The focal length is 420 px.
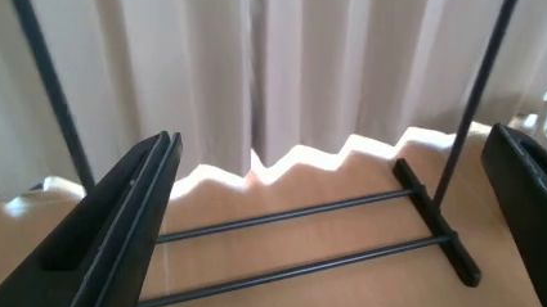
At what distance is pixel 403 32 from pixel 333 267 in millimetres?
582

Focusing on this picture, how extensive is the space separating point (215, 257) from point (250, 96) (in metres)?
0.38

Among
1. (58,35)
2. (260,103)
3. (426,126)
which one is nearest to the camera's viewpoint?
(58,35)

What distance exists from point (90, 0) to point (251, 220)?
578 mm

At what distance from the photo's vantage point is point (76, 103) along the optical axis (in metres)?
0.93

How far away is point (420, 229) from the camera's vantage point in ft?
3.36

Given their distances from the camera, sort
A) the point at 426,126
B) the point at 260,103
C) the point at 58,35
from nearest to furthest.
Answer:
the point at 58,35
the point at 260,103
the point at 426,126

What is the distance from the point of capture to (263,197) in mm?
1112

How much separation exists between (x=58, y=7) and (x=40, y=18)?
0.129 ft

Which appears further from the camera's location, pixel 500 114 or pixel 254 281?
pixel 500 114

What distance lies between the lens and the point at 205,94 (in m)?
0.99

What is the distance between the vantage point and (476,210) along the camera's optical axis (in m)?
1.07

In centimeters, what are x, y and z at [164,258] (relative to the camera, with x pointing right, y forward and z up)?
(-24.5, 96.2, -23.8)

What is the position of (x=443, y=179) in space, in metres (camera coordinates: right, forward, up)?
(0.396, 0.957, -0.059)

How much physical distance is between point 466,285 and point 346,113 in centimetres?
52.1

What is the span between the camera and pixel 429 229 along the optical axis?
102.4 centimetres

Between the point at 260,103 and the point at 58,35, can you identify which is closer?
the point at 58,35

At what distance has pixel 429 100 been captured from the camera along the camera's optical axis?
1.20 meters

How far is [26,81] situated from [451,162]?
3.002 ft

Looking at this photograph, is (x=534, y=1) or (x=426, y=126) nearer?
(x=534, y=1)

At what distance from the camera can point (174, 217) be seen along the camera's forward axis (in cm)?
105.9

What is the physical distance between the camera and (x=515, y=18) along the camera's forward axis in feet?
3.49

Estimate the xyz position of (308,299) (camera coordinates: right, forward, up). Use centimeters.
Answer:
(7.4, 88.4, -31.1)
